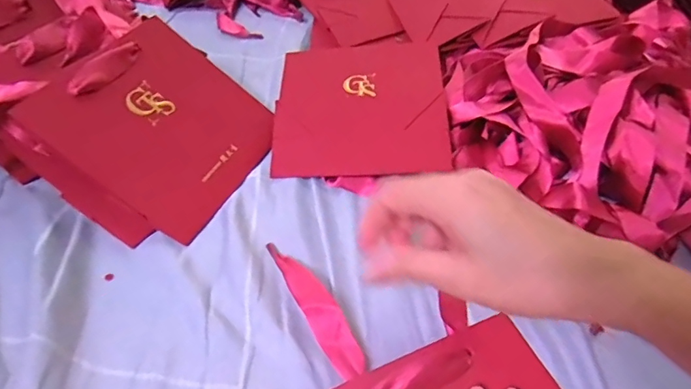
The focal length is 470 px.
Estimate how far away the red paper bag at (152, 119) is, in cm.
34.9
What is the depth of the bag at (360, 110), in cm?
39.3
